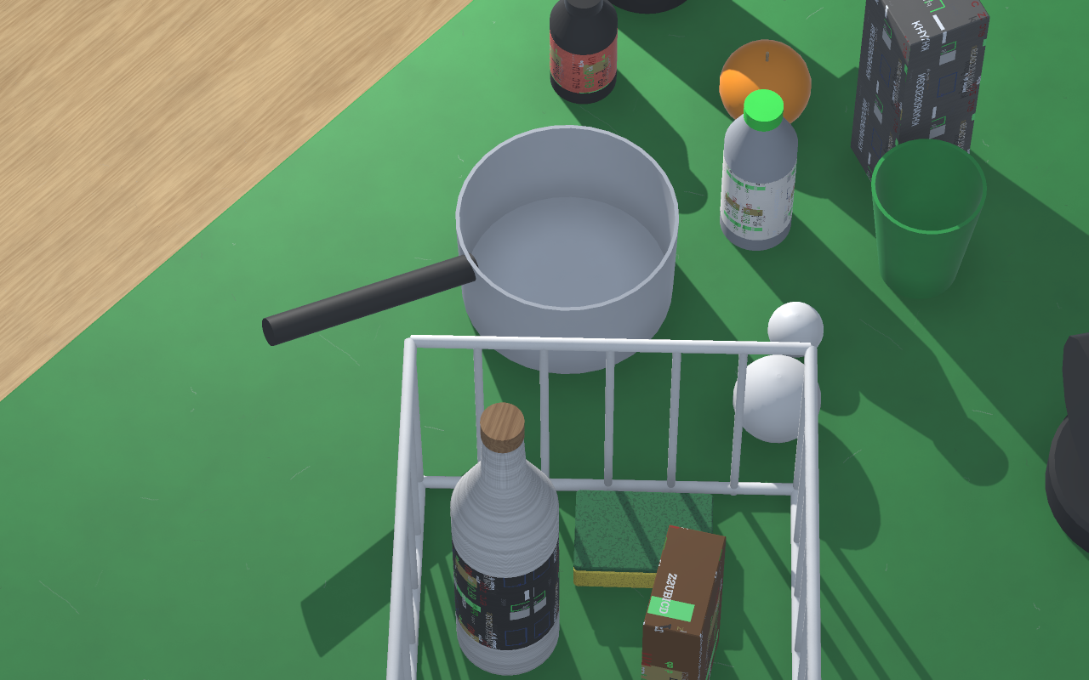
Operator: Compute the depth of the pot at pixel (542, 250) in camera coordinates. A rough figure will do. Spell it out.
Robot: Three hundred nine centimetres.
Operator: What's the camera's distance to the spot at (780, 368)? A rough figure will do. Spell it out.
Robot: Two hundred ninety-six centimetres.
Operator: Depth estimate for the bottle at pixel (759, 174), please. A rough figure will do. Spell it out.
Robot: Three hundred centimetres.
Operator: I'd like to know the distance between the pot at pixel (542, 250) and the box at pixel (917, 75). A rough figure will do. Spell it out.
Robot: Thirty-four centimetres.
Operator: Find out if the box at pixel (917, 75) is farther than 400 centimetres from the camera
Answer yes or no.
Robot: No.
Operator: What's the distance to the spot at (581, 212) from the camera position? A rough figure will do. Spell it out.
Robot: Three hundred eleven centimetres.
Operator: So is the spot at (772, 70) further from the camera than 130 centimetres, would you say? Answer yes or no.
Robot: Yes.
